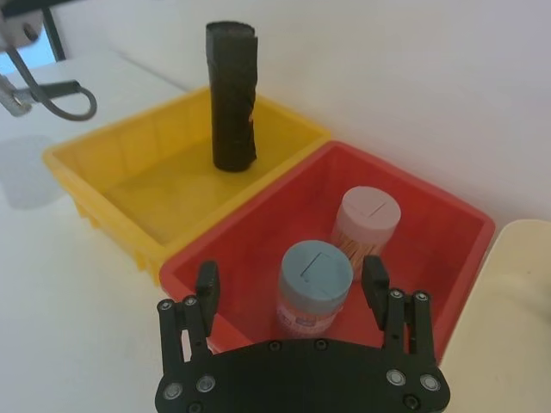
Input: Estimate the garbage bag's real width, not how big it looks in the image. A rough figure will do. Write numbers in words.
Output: Five centimetres
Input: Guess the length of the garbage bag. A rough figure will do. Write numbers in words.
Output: Sixteen centimetres
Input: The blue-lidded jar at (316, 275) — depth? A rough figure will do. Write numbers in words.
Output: Twenty-three centimetres
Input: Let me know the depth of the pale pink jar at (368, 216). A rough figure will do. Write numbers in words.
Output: Twenty-seven centimetres
